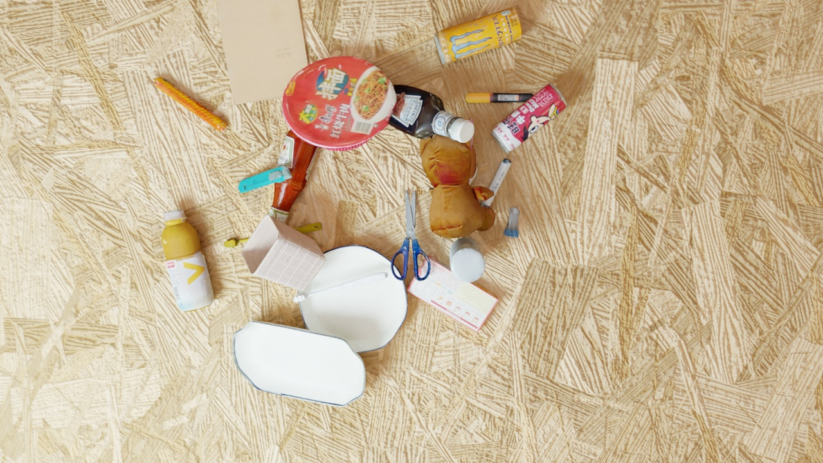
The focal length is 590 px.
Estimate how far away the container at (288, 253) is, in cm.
104.8
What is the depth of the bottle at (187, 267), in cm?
110.3
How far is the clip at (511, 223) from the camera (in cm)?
108.7
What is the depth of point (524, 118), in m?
1.018
